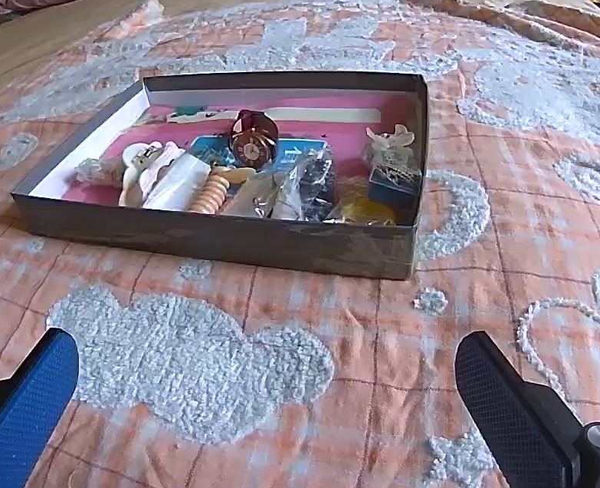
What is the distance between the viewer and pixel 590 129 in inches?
15.10

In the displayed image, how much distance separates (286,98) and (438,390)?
331 millimetres

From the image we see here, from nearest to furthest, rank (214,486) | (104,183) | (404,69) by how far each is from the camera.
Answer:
(214,486), (104,183), (404,69)

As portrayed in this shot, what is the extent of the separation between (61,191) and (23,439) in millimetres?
346

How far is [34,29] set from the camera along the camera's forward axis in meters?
1.109

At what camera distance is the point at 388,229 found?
0.254m

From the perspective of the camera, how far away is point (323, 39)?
2.026ft

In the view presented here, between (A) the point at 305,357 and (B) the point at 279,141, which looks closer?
(A) the point at 305,357

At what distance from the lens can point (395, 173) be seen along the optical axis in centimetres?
29.4

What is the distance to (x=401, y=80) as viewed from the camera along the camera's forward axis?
16.44 inches

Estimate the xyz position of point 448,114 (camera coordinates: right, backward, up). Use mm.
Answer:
(142, -417, 119)

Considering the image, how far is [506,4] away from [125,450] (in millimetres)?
877

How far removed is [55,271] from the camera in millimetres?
308

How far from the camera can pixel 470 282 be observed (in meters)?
0.263

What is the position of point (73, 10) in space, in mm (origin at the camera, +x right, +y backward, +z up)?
(-705, -1217, 723)

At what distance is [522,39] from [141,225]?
586 millimetres

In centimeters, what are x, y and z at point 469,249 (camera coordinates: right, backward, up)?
(10.6, -28.1, -0.5)

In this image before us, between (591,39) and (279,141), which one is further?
(591,39)

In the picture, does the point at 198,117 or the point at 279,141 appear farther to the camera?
the point at 198,117

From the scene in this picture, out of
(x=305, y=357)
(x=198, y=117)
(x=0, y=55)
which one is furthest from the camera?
(x=0, y=55)

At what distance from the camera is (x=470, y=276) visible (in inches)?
10.46

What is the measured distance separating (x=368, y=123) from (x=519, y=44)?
0.324m

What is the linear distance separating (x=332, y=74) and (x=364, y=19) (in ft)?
1.043
